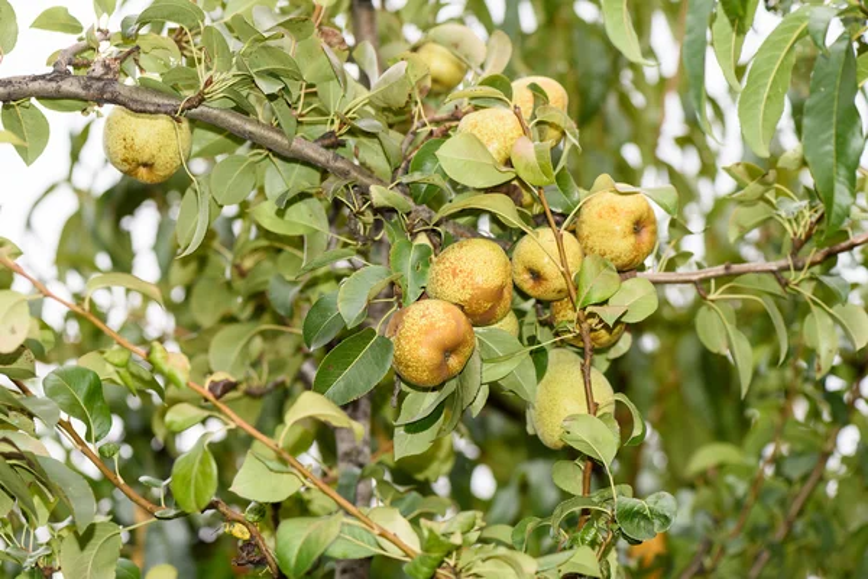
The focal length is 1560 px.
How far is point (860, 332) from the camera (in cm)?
107.1
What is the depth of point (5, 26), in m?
0.956
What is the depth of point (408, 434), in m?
0.974
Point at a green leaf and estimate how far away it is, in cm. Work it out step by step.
Pixel: (834, 130)
Edge pixels: (834, 232), (842, 34)
Apparent size = √((842 − 834)² + (232 − 34)²) = 198 px
Actual size ≈ 10.9 cm
Depth = focal length × actual size ÷ apparent size = 1560 × 10.9 ÷ 198 = 85.9 cm
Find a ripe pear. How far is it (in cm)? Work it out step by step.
Pixel: (564, 395)
Edge pixels: (540, 439), (580, 358)
Apparent size = √((580 − 540)² + (439 − 358)²) = 90 px
Actual size ≈ 5.9 cm
Depth = focal length × actual size ÷ apparent size = 1560 × 5.9 ÷ 90 = 102.3 cm
